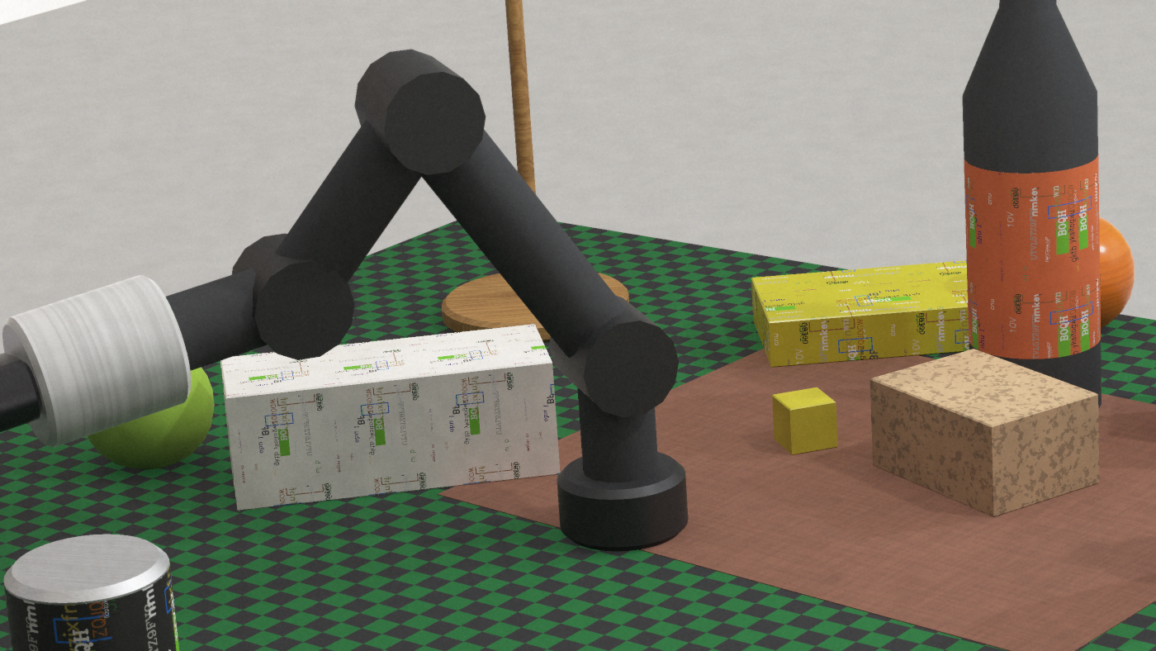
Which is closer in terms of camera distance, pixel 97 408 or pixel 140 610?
pixel 140 610

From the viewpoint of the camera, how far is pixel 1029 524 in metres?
1.695

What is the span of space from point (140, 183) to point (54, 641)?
14.214 ft

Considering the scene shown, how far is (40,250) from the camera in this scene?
532.2cm

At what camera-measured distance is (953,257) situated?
4.962 metres

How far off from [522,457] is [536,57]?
15.278 feet

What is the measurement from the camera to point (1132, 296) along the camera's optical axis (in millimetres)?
4719

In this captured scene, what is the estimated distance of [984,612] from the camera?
5.211ft

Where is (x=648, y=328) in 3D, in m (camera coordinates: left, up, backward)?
(-0.037, -0.002, -1.664)

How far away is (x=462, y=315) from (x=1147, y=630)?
0.631m

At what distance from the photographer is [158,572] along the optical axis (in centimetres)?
142.3

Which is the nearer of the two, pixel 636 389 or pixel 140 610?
pixel 140 610

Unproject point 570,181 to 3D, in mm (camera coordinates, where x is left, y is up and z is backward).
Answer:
(12, 249, -5521)

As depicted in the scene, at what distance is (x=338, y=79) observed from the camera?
6345mm

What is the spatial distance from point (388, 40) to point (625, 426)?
197.90 inches

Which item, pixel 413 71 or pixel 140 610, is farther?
pixel 413 71

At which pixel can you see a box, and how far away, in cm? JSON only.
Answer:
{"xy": [390, 417], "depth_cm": 178.4}

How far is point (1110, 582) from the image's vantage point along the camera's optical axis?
1.615 metres
